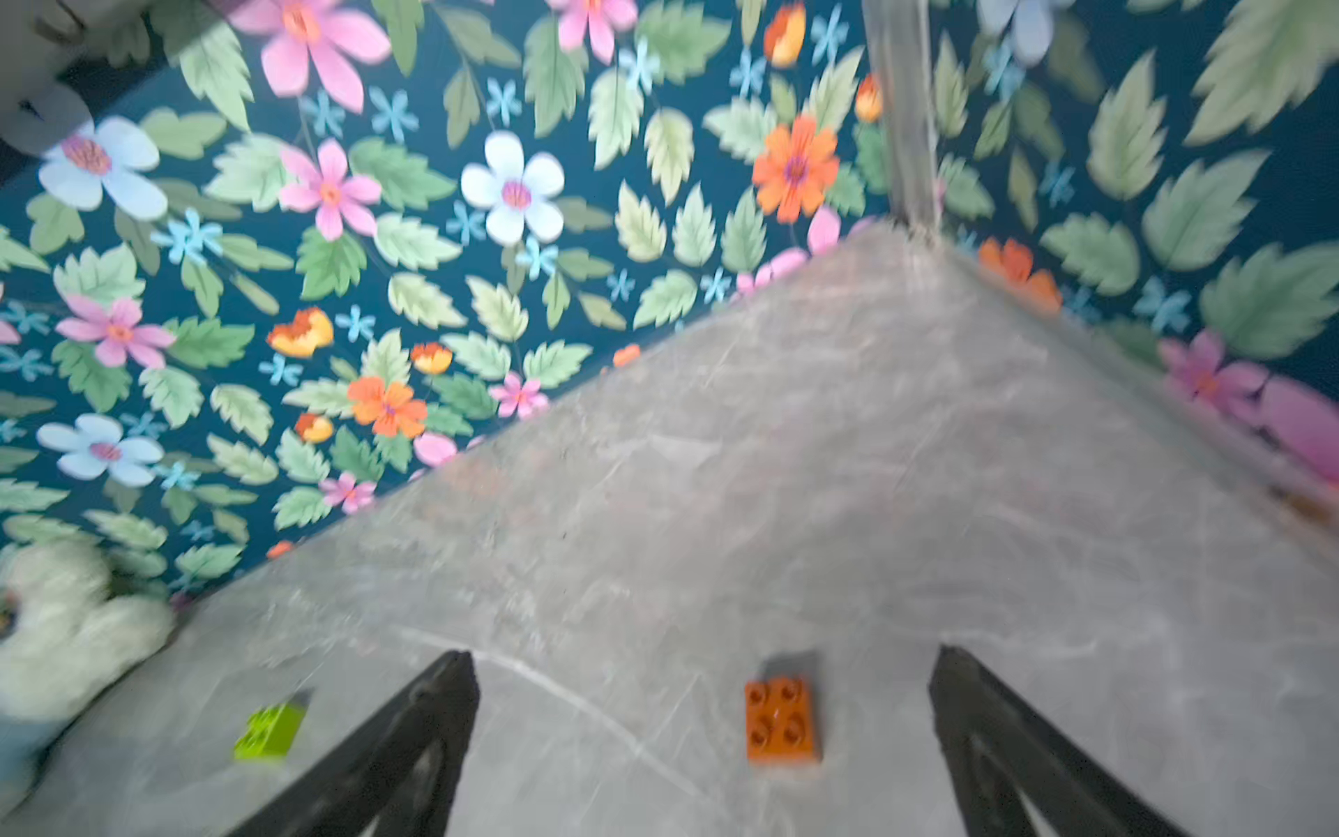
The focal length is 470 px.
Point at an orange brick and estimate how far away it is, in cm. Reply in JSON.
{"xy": [778, 707], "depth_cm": 23.7}
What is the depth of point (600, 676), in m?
0.30
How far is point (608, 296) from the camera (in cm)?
47.8
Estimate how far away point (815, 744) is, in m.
0.22
